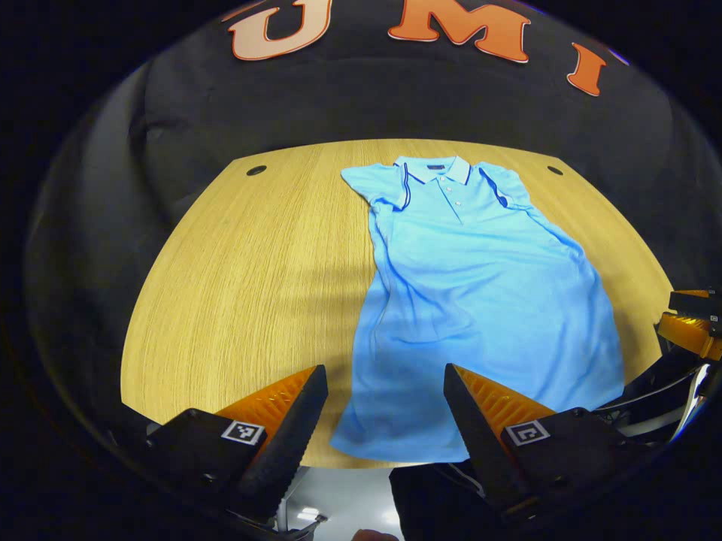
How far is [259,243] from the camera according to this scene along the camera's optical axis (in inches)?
14.14

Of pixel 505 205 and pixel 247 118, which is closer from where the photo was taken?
pixel 505 205

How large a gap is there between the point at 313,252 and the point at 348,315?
122 mm

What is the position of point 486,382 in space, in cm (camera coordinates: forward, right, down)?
(10.9, 7.0, 7.2)

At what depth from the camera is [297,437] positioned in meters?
0.08

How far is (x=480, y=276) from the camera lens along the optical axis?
0.923 ft

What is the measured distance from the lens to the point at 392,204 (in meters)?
0.36

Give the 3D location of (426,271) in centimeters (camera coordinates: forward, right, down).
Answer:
(29.2, 8.2, 0.1)

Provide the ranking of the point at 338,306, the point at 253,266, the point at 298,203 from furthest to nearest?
the point at 298,203, the point at 253,266, the point at 338,306

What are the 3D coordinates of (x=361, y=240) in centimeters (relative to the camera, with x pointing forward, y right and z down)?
(34.3, 0.0, -4.9)

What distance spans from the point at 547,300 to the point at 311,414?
0.31 m

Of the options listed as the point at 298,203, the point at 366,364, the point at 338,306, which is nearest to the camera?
the point at 366,364

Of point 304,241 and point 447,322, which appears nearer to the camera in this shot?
point 447,322

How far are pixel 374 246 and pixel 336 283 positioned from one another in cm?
8.0

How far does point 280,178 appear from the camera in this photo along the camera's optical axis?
49.7 cm

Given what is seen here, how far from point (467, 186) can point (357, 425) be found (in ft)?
1.56

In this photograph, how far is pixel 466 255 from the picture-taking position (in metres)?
0.30

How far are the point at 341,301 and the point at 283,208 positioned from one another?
24.7cm

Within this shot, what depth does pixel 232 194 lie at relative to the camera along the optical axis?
18.92 inches

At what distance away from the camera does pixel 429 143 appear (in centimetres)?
58.0

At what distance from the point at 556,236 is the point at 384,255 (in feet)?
1.00

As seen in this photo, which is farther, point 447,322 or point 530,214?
point 530,214

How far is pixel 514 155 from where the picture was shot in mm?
541
